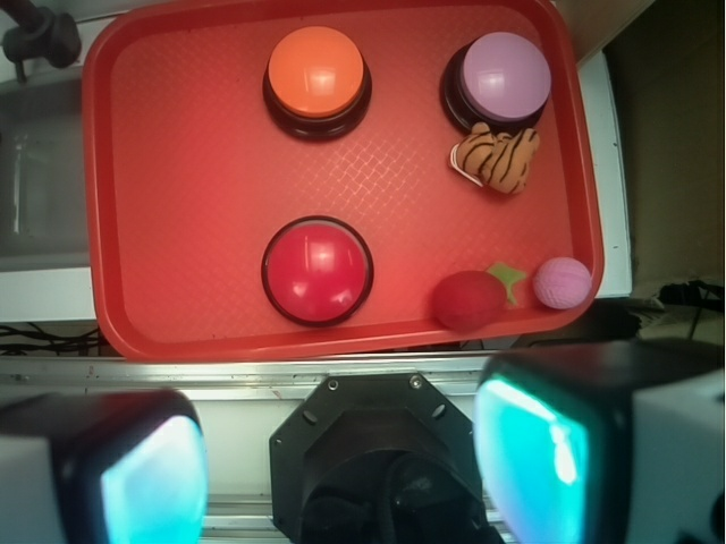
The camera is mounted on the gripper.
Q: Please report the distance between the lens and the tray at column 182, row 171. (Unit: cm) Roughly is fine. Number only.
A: 31
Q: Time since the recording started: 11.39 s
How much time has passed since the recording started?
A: 11.39 s have passed since the recording started.
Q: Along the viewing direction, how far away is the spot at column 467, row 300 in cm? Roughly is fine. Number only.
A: 27
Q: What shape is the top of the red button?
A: Round and domed.
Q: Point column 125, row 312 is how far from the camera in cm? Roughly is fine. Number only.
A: 30
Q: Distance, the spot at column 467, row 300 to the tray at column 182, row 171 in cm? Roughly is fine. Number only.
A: 25
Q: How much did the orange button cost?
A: Can't tell from the photo.
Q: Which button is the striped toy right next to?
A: The light purple one.
